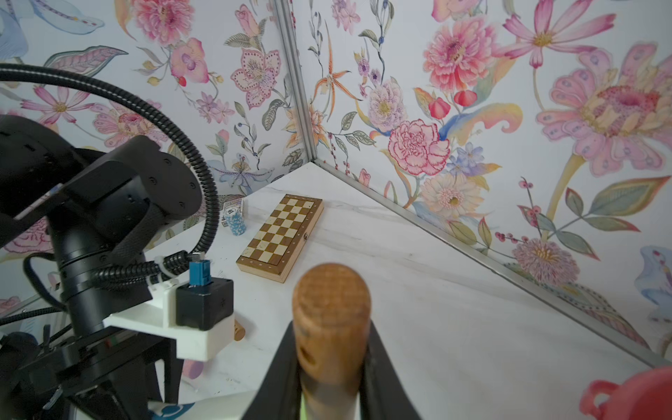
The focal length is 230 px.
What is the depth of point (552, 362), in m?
0.344
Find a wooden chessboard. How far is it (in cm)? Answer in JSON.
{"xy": [267, 258], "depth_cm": 53.3}
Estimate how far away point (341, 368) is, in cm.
6.6
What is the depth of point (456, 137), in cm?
46.3
